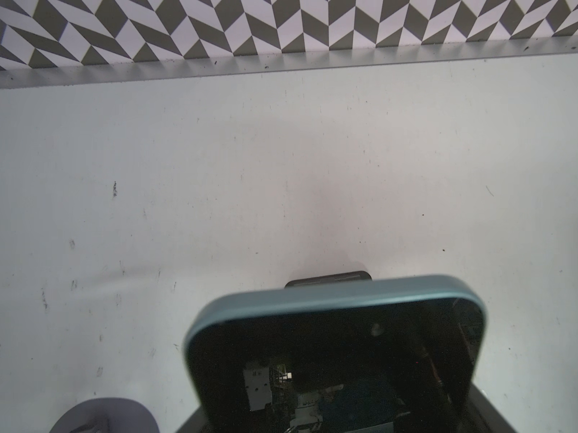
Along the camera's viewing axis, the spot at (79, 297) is 8.8in out.
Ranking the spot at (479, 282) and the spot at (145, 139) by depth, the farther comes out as the spot at (145, 139).
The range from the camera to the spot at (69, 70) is 11.9in.
